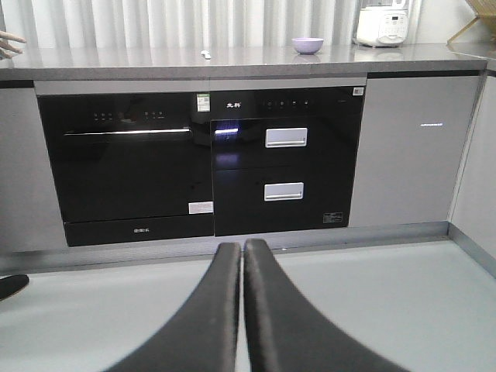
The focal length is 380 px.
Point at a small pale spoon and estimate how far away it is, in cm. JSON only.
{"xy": [207, 53], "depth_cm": 157.6}
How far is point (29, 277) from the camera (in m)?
1.54
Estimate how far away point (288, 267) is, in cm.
158.4
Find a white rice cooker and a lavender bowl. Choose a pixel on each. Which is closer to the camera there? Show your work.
White rice cooker: pixel (381, 25), depth ≈ 175.1 cm
Lavender bowl: pixel (308, 46), depth ≈ 155.0 cm
Compare the depths: 155.0 < 175.1
Answer: lavender bowl
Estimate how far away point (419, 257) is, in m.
1.64
